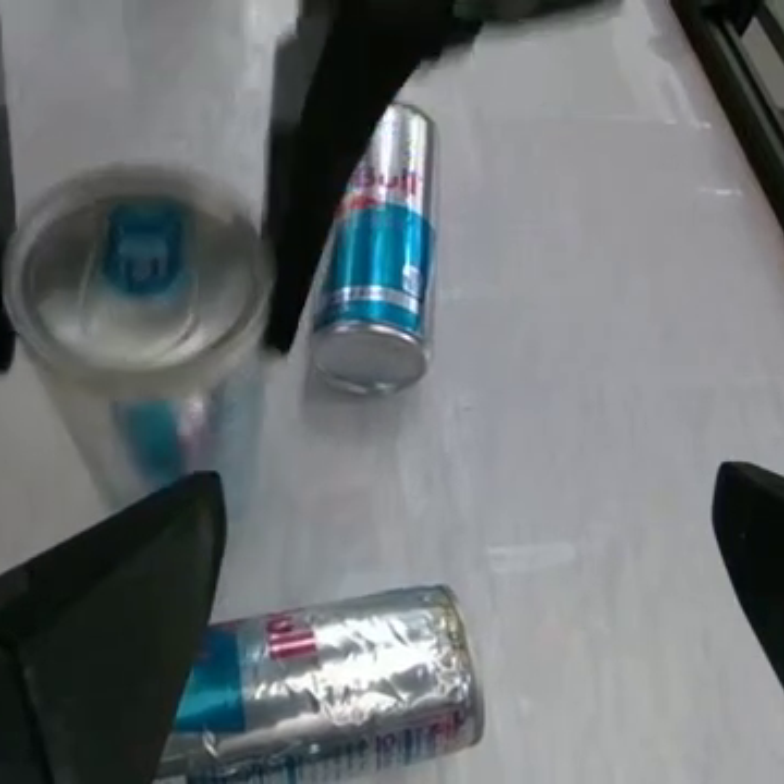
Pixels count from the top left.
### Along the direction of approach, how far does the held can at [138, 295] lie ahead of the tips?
3.7 cm

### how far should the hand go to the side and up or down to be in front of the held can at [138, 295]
left: 6.1 cm, up: 2.6 cm

